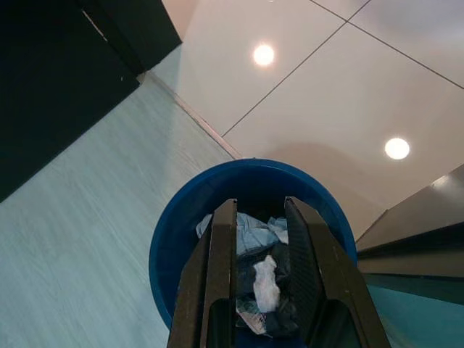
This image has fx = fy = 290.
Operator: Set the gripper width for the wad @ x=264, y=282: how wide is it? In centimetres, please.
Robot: 3.5 centimetres.
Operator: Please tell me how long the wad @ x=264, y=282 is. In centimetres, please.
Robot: 7.3 centimetres.
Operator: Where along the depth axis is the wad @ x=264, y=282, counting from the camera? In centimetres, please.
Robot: 43.6 centimetres.
